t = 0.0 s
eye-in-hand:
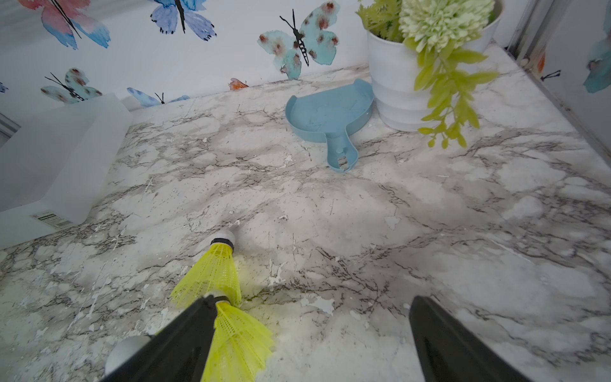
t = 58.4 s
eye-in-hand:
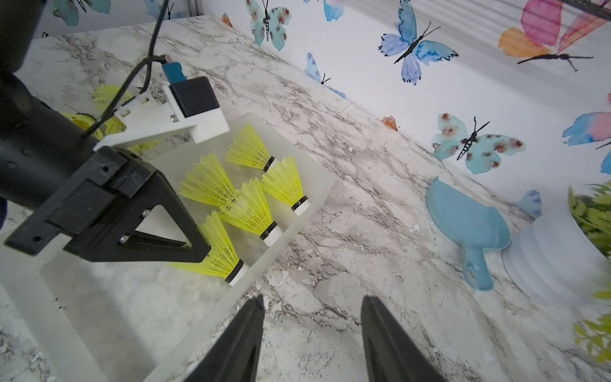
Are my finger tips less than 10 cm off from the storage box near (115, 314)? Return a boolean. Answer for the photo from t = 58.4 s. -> false
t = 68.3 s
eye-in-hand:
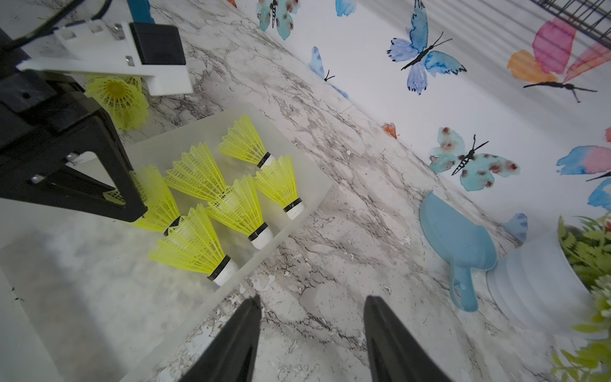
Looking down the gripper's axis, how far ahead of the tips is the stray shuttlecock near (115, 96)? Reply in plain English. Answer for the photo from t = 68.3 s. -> Along the gripper's pointing direction, the stray shuttlecock near (115, 96) lies ahead of the fingertips by 22.8 cm.
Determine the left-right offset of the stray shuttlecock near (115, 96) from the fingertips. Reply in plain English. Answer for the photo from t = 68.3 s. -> Laterally, the stray shuttlecock near (115, 96) lies away from the gripper tips by 24.6 cm left.
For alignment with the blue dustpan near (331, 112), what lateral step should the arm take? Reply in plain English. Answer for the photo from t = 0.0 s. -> The arm's lateral step to align the jaws with the blue dustpan near (331, 112) is 3.5 cm right.
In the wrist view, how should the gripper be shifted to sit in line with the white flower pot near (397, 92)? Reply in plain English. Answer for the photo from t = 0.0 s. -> To line the gripper up with the white flower pot near (397, 92), it should move 10.1 cm right and 7.1 cm up.
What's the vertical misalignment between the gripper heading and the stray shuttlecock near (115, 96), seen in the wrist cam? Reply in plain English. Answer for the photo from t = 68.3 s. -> On the wrist cam picture, the stray shuttlecock near (115, 96) is away from where the fingers aim, vertically, by 6.6 cm up.
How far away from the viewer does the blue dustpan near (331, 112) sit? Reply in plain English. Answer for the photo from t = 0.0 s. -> From where the picture was taken, the blue dustpan near (331, 112) is about 34.1 cm away.
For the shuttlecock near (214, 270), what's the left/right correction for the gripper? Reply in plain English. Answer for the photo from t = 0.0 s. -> Compared with the fingertips, the shuttlecock near (214, 270) sits off to the side by 8.5 cm left.
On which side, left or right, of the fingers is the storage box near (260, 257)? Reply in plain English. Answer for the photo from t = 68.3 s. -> Measured against the claw, the storage box near (260, 257) lies left.
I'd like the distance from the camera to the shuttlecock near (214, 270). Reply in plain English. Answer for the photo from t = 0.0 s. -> Along the camera's viewing axis, the shuttlecock near (214, 270) is 19.5 cm out.
